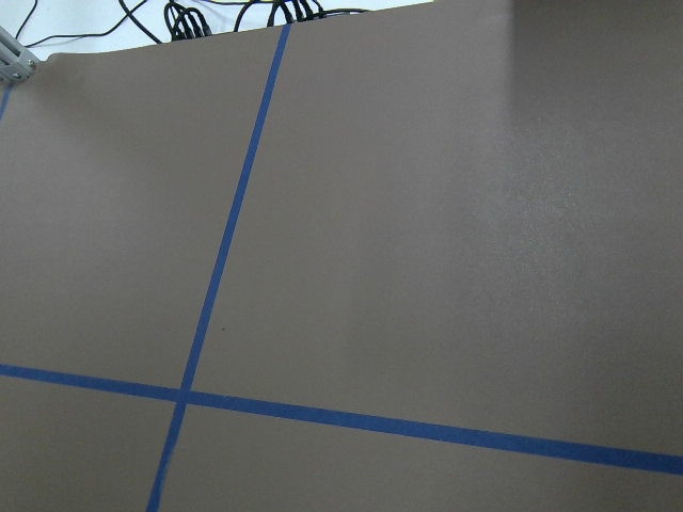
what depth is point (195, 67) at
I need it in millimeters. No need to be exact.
roughly 557 mm
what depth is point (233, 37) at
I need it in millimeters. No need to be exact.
roughly 558 mm
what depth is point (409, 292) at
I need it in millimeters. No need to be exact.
roughly 371 mm
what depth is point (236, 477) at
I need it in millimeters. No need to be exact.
roughly 355 mm
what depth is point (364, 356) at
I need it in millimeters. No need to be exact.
roughly 362 mm
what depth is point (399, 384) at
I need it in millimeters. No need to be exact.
roughly 345 mm
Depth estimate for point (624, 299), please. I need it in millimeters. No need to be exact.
roughly 323 mm
